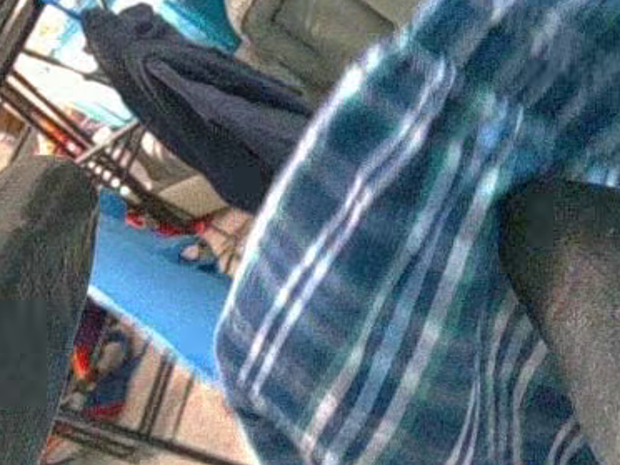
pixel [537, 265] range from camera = 9.3 centimetres
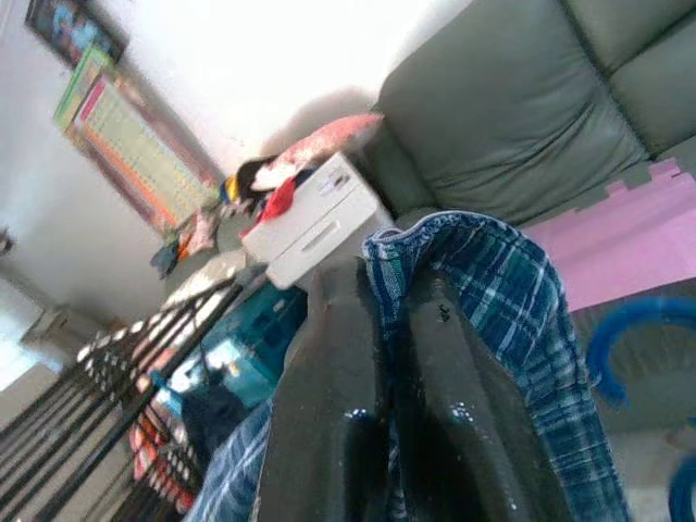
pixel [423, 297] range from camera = 7.7 centimetres
